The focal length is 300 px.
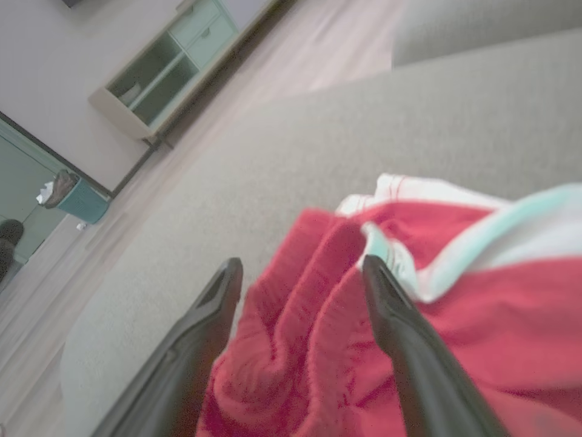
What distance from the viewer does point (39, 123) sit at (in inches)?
71.04

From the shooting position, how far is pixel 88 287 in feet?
4.904

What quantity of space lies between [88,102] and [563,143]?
2392mm

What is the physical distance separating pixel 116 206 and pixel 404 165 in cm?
225.1

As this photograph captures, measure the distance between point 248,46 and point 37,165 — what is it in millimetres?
1785

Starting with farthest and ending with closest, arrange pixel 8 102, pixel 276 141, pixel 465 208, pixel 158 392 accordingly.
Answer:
pixel 8 102 → pixel 276 141 → pixel 465 208 → pixel 158 392

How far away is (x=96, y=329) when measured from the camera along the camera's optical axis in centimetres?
33.8

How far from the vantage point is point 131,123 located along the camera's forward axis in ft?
6.348

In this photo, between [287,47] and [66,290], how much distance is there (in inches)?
75.23

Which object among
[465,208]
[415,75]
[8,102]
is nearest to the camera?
[465,208]

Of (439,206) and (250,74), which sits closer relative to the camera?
(439,206)

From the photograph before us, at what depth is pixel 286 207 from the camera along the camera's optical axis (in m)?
0.237

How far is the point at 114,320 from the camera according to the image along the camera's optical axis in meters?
0.318

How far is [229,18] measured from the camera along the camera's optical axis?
2.166 meters

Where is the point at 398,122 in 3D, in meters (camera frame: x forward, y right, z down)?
(0.226, 0.080, -0.071)

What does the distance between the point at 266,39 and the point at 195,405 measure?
2650mm

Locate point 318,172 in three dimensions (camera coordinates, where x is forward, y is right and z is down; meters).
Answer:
(0.242, 0.022, -0.036)

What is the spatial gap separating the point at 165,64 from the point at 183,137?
48.2cm

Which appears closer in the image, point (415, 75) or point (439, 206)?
point (439, 206)

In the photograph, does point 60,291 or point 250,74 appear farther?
point 250,74

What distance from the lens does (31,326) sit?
1647 millimetres

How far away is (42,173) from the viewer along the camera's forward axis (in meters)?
2.026

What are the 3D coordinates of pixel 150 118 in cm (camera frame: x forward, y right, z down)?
(202.7, -92.4, -65.6)
